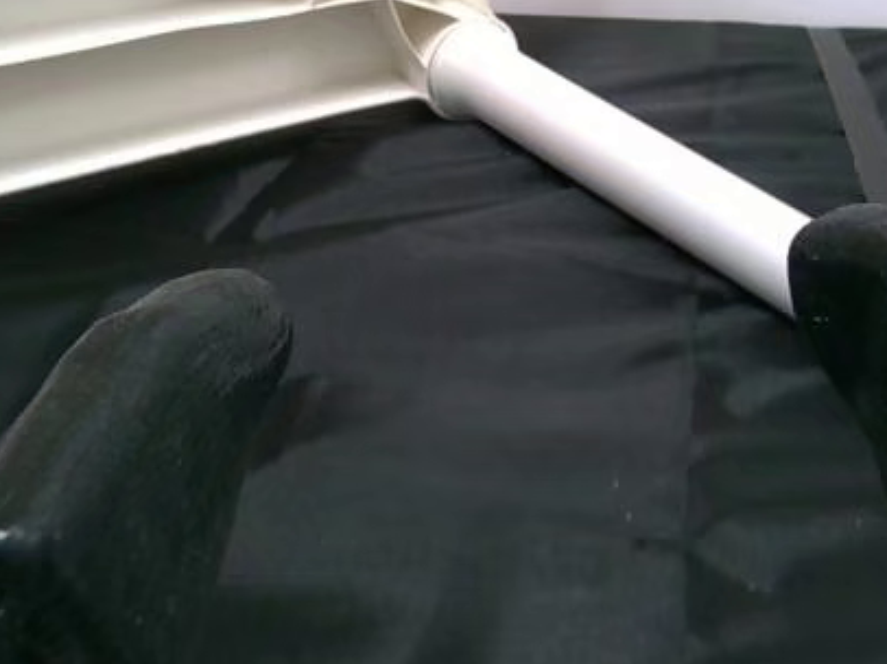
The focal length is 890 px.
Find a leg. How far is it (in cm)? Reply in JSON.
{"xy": [634, 171], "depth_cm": 34.0}
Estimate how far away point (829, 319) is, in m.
0.10
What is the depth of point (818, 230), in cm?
9.8
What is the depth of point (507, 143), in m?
0.41
